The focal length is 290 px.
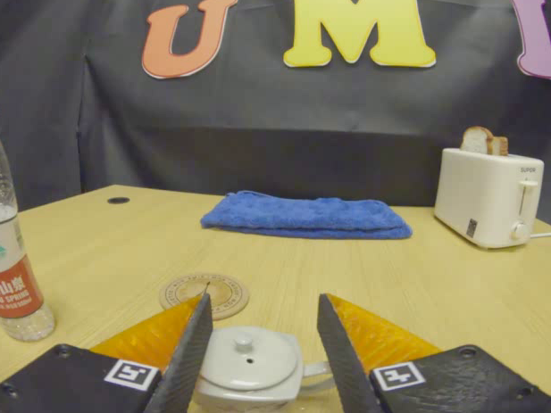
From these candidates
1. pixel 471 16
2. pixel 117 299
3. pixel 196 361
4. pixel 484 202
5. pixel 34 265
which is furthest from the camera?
pixel 471 16

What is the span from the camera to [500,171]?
1.035 feet

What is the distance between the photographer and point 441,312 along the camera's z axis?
0.239 m

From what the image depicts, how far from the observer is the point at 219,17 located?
0.617 metres

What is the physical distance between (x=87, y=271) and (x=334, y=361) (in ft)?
1.086

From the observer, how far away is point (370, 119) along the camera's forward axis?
55.7cm

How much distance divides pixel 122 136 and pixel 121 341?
854 mm

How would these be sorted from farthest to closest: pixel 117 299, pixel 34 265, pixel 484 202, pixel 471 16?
pixel 471 16, pixel 484 202, pixel 34 265, pixel 117 299

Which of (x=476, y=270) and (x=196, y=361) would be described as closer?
(x=196, y=361)

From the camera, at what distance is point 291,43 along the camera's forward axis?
0.572m

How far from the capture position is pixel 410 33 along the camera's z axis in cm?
47.2

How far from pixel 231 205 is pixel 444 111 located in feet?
1.623

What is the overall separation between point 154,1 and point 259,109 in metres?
0.648

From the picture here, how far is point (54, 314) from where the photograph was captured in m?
0.206

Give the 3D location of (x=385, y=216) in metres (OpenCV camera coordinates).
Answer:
(0.196, 0.024, 0.491)

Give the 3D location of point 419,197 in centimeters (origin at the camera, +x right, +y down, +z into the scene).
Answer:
(32.0, -1.5, 58.7)

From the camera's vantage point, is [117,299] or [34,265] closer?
[117,299]

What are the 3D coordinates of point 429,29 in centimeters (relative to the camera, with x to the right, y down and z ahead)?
(34.6, -42.6, 45.2)

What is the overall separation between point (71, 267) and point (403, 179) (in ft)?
2.072

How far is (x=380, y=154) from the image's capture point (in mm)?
573

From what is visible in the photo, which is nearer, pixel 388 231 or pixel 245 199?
pixel 388 231

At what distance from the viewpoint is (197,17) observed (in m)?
0.637

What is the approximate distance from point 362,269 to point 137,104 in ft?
2.491
